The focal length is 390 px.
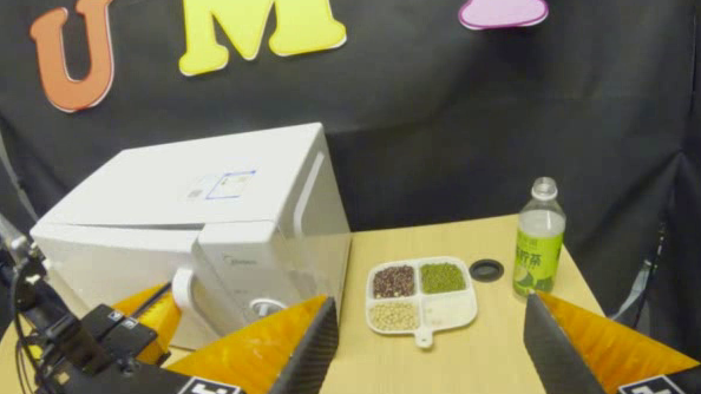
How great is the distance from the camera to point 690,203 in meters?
0.603

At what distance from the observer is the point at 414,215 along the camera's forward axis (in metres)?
0.827

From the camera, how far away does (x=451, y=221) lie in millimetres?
821

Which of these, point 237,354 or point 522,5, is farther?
point 522,5

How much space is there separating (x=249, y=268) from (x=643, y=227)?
924mm

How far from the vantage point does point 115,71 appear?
2.324ft

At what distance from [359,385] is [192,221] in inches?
11.58

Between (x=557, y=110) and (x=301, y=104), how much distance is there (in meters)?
0.518

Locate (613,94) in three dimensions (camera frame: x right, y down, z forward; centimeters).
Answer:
(52.8, -22.8, 60.3)

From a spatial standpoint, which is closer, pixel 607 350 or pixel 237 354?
pixel 607 350

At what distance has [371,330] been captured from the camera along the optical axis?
1.652ft

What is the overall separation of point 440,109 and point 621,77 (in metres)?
0.392

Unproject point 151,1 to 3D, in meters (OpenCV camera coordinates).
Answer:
(-0.454, -0.443, 0.623)

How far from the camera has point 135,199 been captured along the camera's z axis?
17.95 inches

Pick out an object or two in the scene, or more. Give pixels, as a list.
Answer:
- small dark ring (486,269)

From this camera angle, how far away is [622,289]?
881mm

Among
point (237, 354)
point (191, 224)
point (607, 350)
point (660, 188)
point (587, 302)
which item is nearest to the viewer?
point (607, 350)

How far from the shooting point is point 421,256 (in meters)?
0.628
